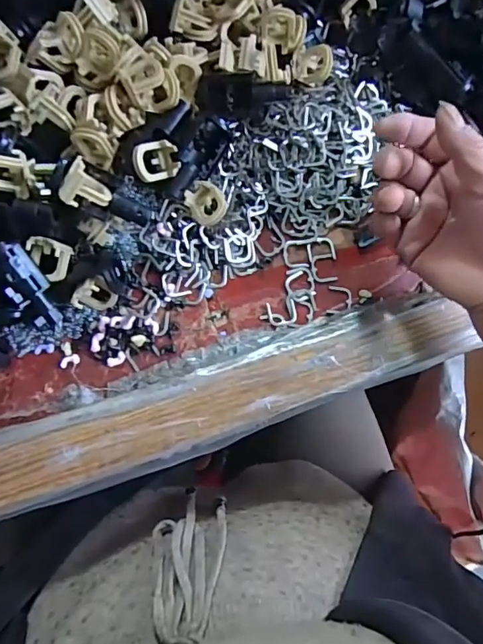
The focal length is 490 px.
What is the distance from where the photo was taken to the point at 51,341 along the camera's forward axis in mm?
306

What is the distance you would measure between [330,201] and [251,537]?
0.726 feet

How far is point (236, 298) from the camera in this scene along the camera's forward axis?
12.67 inches

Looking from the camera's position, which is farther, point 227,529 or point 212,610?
point 227,529

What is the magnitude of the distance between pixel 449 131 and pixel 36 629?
1.192ft

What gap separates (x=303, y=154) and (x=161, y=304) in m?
0.14

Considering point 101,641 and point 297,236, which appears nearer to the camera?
point 101,641

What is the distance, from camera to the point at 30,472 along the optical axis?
283mm

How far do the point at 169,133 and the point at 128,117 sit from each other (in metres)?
0.03

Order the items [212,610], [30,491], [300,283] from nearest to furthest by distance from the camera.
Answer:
1. [212,610]
2. [30,491]
3. [300,283]

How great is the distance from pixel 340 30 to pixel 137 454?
31.1 cm

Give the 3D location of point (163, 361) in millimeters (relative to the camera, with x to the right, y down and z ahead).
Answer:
(-49, 25, 312)

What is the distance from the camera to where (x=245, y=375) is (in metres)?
0.30

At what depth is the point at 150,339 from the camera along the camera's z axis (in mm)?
311

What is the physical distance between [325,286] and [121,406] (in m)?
0.15

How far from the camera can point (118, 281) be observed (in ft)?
0.96

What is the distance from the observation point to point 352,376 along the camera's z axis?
30.4 centimetres

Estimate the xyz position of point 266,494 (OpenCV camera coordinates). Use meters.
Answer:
(0.019, 0.127, 0.360)

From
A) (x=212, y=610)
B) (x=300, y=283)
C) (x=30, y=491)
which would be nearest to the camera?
(x=212, y=610)

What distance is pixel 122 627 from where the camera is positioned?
259 mm

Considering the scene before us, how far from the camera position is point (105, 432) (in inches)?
11.28

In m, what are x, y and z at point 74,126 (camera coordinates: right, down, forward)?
(-0.095, -0.112, 0.283)
